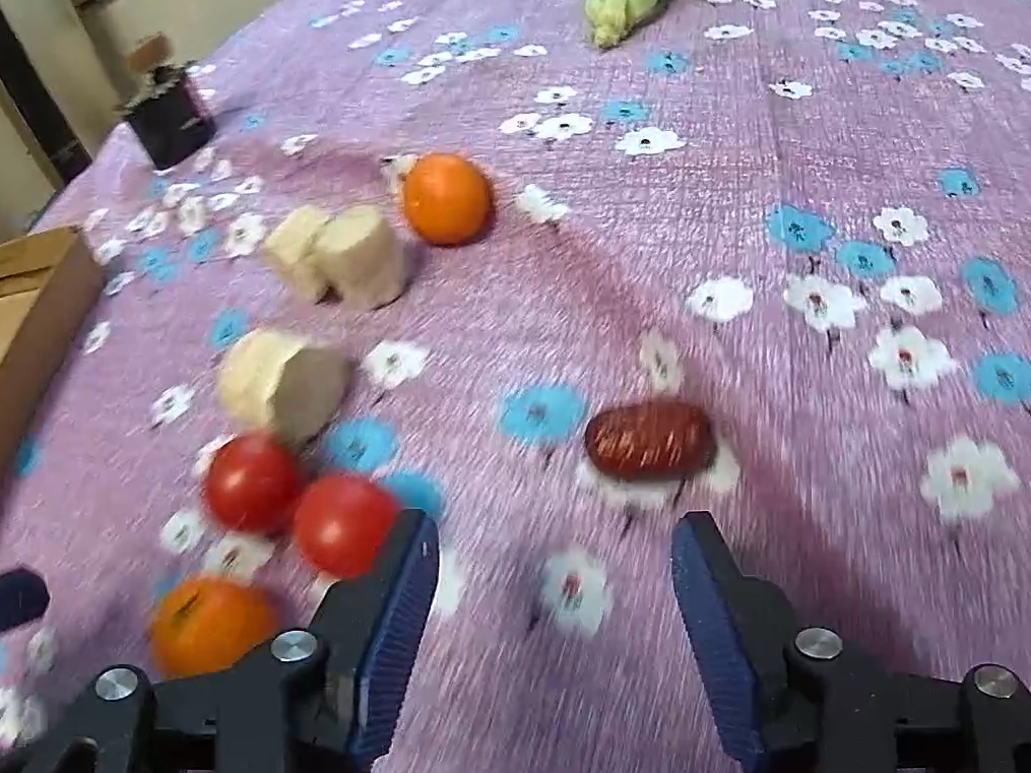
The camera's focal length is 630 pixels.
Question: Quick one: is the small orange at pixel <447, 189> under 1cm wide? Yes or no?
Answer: no

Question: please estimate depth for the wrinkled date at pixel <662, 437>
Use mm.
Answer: about 149mm

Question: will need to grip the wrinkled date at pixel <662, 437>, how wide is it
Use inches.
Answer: about 0.8in

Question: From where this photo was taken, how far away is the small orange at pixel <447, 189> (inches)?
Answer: about 8.4in

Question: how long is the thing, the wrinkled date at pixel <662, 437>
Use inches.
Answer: about 1.3in

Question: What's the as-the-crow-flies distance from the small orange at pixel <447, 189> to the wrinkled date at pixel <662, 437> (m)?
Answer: about 0.119m

